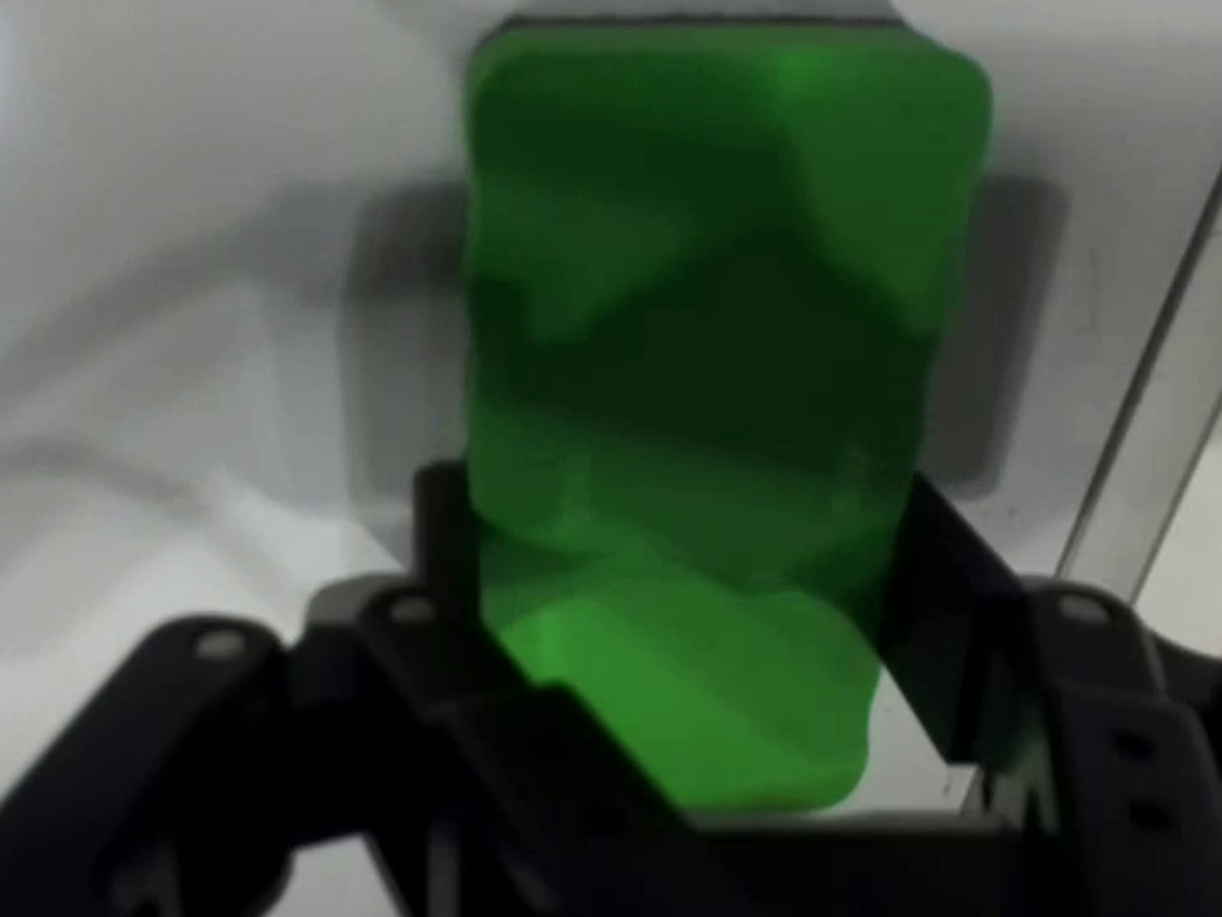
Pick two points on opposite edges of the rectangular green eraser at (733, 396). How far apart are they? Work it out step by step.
Physical span ≈ 5.3 cm
Edges: (469, 394), (926, 399)
Span in the image = √((926 - 469)² + (399 - 394)²) = 457 px
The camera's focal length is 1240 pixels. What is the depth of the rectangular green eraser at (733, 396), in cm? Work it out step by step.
Depth = focal length × physical span / span in the image = 1240 × 5.3 / 457 = 14.4 cm
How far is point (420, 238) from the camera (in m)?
0.158
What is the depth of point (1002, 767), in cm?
11.9
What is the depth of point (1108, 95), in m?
0.154
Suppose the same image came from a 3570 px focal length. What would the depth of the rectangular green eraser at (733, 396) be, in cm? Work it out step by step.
Depth = focal length × physical span / span in the image = 3570 × 5.3 / 457 = 41.4 cm
